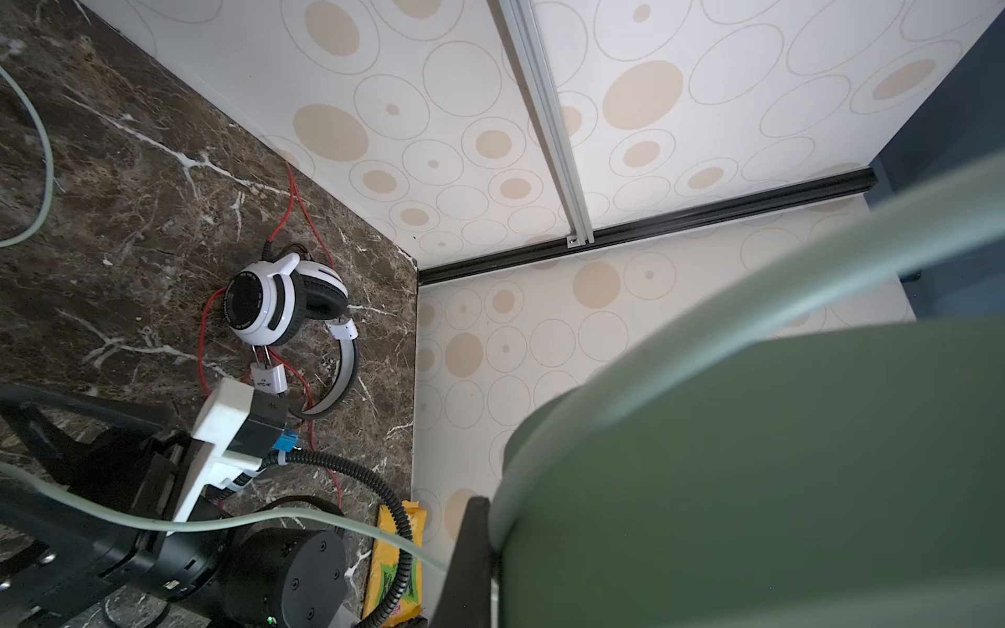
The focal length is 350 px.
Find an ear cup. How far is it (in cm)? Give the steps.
Pixel: (294, 276)
Edge pixels: (284, 342), (302, 277)
Size in pixels = √((302 − 284)² + (342 − 277)²) = 67 px
Actual size ≈ 8.0 cm
Depth = focal length × actual size ÷ size in pixels = 350 × 8.0 ÷ 67 = 41.8 cm
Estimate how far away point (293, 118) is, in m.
0.509
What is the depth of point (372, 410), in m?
0.675
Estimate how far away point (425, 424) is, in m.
0.859
